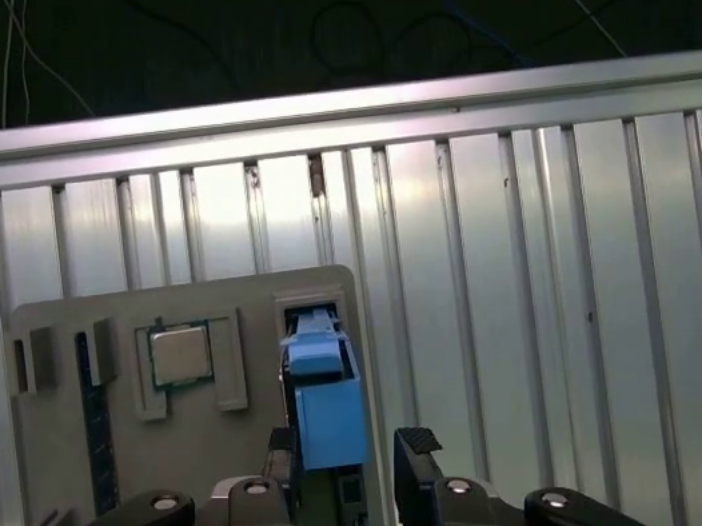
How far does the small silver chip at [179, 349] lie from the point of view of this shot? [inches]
12.1in
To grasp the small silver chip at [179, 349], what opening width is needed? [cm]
3.3cm
